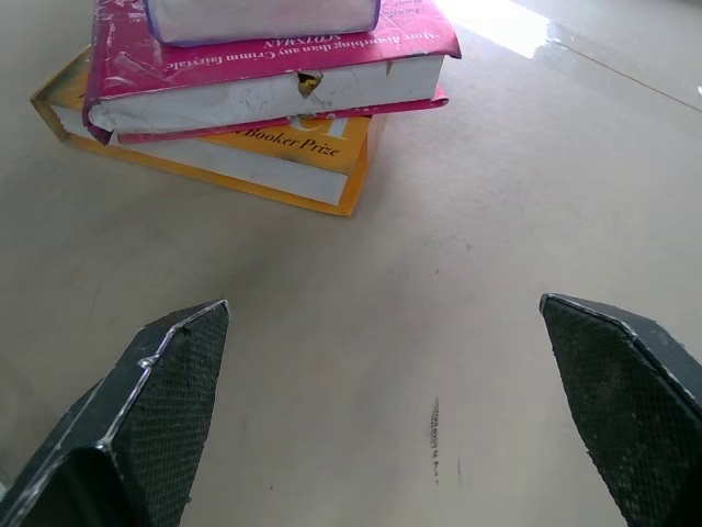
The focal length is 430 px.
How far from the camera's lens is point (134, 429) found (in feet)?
0.198

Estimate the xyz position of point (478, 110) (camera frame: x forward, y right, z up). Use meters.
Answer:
(0.258, 0.078, 0.094)

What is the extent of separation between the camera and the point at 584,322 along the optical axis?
0.273ft

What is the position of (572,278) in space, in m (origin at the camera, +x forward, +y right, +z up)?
(0.198, 0.103, -0.005)

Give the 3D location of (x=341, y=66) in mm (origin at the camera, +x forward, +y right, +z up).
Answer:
(190, -3, 88)

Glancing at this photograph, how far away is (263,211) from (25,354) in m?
0.112

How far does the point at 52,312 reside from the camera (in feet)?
0.570

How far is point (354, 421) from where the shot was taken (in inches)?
6.21

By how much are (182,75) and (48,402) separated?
5.47 inches

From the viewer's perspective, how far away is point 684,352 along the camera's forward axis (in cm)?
6.7

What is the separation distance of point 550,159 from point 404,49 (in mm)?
104

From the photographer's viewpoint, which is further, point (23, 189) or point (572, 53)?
point (572, 53)

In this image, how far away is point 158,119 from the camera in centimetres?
19.0

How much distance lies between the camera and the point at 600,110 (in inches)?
10.45

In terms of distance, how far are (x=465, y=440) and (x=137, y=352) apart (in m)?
0.125

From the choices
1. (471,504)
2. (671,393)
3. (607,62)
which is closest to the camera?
(671,393)

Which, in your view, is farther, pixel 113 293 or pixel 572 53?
pixel 572 53

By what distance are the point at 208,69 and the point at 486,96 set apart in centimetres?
16.8

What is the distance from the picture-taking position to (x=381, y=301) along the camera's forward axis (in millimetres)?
186

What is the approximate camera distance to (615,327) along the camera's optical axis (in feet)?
0.246

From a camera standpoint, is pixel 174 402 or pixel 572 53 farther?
pixel 572 53

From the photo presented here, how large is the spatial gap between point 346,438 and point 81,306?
4.72 inches

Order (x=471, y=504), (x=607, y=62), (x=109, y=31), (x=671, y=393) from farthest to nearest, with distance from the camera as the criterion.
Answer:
(x=607, y=62), (x=109, y=31), (x=471, y=504), (x=671, y=393)
